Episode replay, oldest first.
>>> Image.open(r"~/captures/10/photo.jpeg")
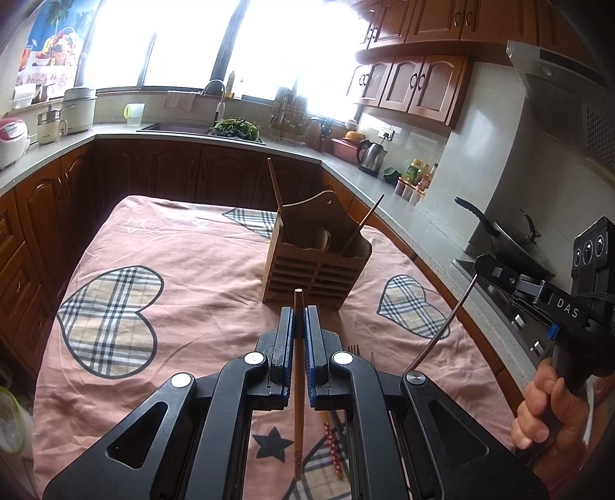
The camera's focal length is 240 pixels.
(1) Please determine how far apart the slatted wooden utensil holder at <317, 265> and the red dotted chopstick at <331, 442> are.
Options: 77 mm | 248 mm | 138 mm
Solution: 248 mm
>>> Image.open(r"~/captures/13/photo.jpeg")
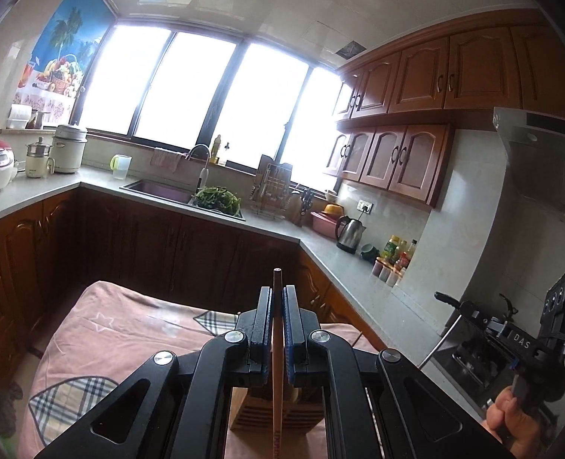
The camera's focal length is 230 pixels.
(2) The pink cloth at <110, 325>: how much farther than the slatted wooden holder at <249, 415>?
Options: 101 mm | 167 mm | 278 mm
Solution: 101 mm
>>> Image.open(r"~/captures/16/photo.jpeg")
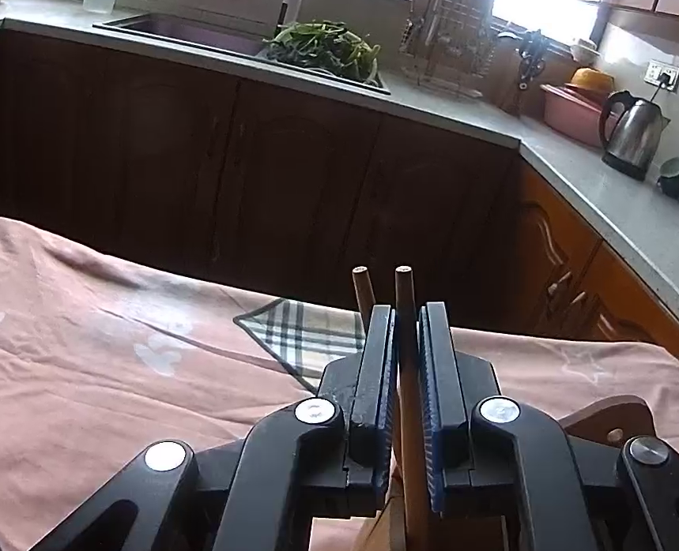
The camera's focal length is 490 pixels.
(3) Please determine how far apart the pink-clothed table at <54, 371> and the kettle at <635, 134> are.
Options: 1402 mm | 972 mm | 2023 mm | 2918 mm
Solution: 1402 mm
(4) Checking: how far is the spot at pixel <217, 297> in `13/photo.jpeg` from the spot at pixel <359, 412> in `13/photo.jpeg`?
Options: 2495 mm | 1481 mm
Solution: 1481 mm
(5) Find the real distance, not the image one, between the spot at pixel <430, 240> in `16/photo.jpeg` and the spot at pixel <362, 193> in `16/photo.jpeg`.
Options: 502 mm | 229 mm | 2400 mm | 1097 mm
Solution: 229 mm
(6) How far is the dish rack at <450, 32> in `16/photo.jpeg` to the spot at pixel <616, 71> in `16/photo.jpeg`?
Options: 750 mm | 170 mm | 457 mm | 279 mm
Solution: 750 mm
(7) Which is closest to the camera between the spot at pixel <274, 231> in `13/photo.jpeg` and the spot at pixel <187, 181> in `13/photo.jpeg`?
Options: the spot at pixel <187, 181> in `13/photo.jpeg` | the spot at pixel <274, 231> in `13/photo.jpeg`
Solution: the spot at pixel <274, 231> in `13/photo.jpeg`
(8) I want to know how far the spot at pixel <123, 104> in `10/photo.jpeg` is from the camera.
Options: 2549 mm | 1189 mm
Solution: 1189 mm
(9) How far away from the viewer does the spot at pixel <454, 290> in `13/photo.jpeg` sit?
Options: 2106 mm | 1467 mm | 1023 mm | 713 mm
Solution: 713 mm
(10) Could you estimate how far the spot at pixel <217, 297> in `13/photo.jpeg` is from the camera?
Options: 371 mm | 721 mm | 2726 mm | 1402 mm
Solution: 1402 mm
